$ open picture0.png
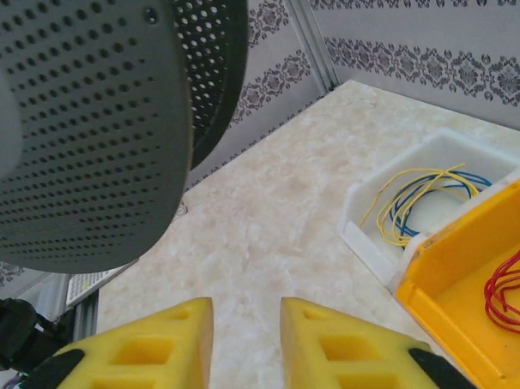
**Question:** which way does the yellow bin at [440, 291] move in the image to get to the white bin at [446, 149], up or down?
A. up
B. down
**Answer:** A. up

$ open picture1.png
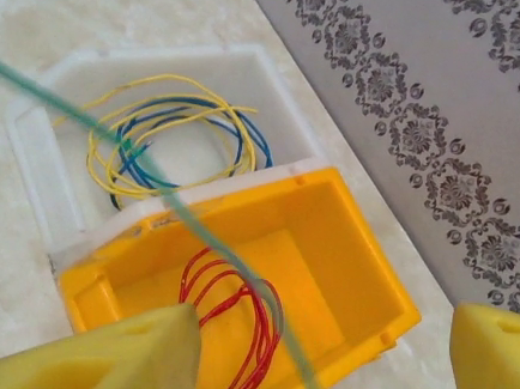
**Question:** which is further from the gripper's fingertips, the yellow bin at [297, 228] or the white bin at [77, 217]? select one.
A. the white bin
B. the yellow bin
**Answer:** B. the yellow bin

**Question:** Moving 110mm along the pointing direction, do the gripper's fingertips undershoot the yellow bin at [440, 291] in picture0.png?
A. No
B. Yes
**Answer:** B. Yes

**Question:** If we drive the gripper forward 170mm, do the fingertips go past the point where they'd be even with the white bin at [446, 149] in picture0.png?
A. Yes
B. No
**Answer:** B. No

